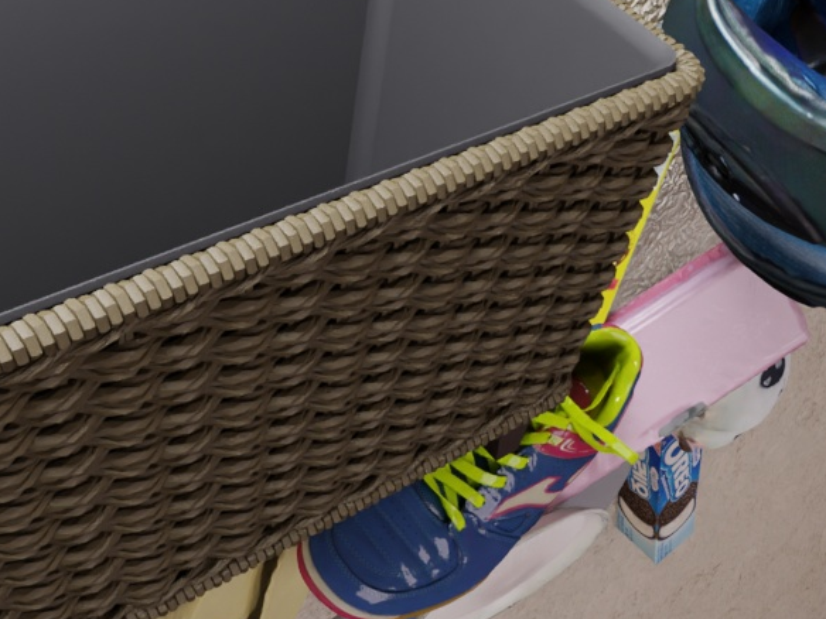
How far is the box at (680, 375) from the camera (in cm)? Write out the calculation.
Edge pixels: (560, 494), (807, 322)
Physical span ≈ 19.5 cm
Span in the image = √((807 − 560)² + (494 − 322)²) = 301 px
Focal length ≈ 1300 px
Depth = focal length × physical span ÷ span in the image = 1300 × 19.5 ÷ 301 = 84.2 cm
